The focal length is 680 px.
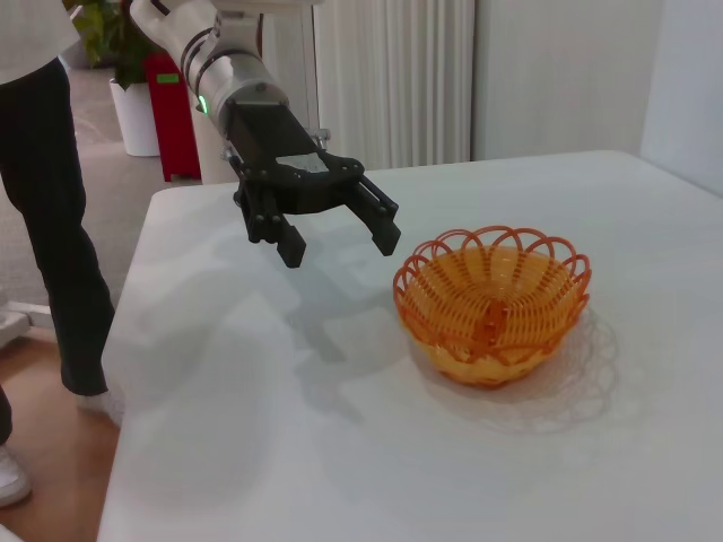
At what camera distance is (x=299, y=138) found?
484 mm

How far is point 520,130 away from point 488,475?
1150mm

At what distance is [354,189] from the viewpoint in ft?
1.540

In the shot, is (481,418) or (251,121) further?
(251,121)

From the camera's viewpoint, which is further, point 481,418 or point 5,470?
point 5,470

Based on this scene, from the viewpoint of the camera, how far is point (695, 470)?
1.149 feet

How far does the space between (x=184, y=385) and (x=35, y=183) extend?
1032mm

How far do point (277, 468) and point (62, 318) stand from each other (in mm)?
1261

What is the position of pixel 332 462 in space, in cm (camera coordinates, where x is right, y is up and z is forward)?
(-1.9, -10.1, 36.5)

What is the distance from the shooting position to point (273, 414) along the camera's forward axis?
405 millimetres

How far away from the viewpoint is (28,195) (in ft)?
4.304

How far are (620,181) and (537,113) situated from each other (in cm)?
58.6

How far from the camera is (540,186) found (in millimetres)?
767

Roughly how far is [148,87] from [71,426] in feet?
6.009

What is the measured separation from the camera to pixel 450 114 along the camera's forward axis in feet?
5.308

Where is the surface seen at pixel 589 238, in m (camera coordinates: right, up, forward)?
(0.201, 0.031, 0.626)

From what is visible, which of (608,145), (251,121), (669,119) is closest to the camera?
(251,121)

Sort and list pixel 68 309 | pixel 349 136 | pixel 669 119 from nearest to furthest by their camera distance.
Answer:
pixel 669 119 < pixel 68 309 < pixel 349 136

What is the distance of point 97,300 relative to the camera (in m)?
1.483

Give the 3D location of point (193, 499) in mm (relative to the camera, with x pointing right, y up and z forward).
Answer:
(-87, -114, 344)

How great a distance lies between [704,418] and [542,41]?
1.013m

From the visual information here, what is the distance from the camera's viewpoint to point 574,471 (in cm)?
35.3
